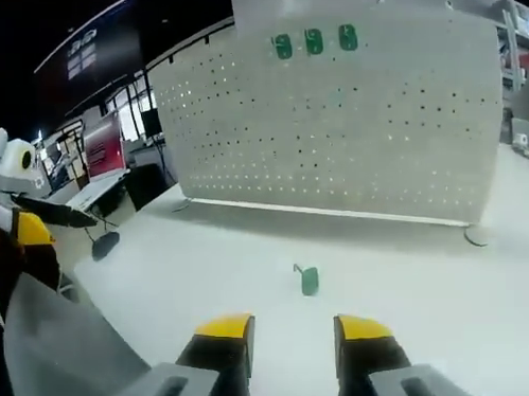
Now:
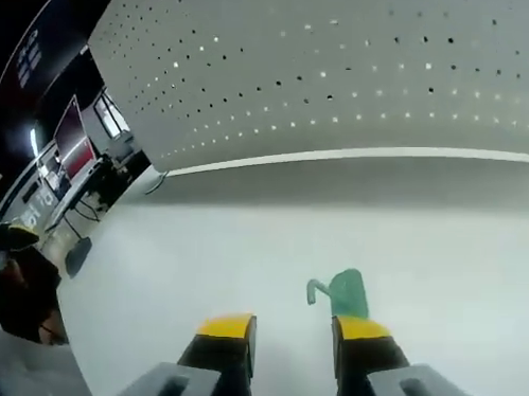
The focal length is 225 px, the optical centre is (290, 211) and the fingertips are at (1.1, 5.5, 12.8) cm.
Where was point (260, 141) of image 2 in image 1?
[264, 189]
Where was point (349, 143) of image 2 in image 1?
[326, 203]
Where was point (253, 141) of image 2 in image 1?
[260, 188]
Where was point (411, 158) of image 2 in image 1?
[371, 219]
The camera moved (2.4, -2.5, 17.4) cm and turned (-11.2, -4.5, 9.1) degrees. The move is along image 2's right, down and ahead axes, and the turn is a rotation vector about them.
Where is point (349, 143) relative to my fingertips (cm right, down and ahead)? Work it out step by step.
Same point in image 1: (326, 203)
Lens distortion: too large to triangulate
Depth ~ 23.9 cm
Right of the camera ~ 6.7 cm
Down from the camera ~ -7.6 cm
Offset = (right, down, depth) - fingertips = (6.7, -7.6, 23.9) - (1.1, 5.5, 12.8) = (5.6, -13.1, 11.1) cm
Between the fingers? no
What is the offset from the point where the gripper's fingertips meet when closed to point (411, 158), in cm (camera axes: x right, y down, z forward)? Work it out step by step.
Same point in image 1: (371, 219)
Lens distortion: too large to triangulate
Depth ~ 21.6 cm
Right of the camera ~ 13.3 cm
Down from the camera ~ -5.8 cm
Offset = (right, down, depth) - fingertips = (13.3, -5.8, 21.6) - (1.1, 5.5, 12.8) = (12.2, -11.3, 8.8) cm
Between the fingers? no
